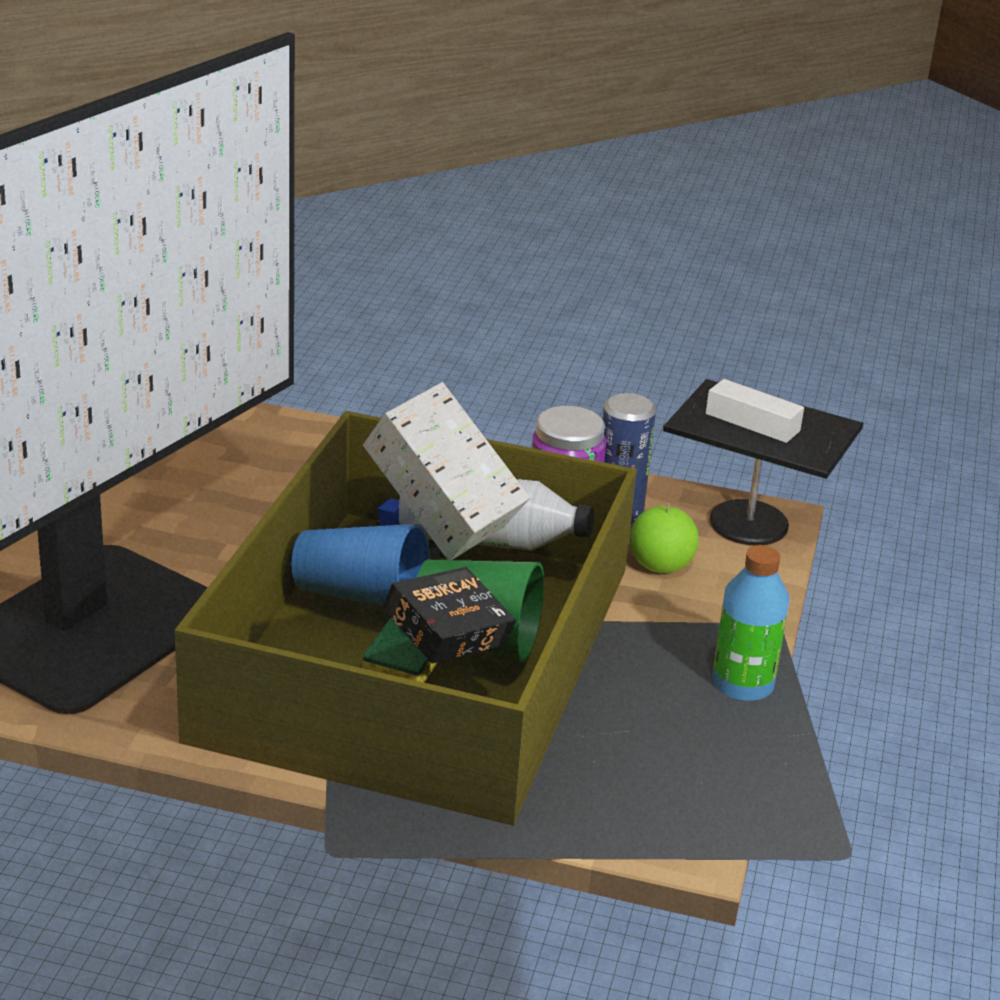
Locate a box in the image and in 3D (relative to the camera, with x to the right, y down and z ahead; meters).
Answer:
(449, 614), at (-0.043, 0.097, 1.586)

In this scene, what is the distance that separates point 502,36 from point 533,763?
3.117 m

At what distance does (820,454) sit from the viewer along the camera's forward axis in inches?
72.75

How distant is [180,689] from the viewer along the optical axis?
5.160 ft

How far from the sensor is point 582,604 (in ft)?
5.426

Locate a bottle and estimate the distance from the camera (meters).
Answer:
(751, 628), 1.662 meters

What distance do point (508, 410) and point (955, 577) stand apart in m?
0.892

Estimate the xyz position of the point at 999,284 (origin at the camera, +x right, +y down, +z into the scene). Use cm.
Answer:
(110.3, -47.6, 412.8)

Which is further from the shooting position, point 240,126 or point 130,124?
point 240,126

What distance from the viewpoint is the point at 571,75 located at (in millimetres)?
4570

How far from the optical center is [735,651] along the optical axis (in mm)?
1681

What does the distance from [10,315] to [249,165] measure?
0.296 metres

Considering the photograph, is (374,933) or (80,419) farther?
(374,933)

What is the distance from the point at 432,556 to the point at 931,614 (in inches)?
55.57

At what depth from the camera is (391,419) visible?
1.683 metres

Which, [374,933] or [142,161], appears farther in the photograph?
[374,933]

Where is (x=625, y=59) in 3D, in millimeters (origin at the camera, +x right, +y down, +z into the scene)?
(312, -1094, 4641)

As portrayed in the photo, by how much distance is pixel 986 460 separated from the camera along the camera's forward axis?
3459mm

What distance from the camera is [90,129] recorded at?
150.5 centimetres
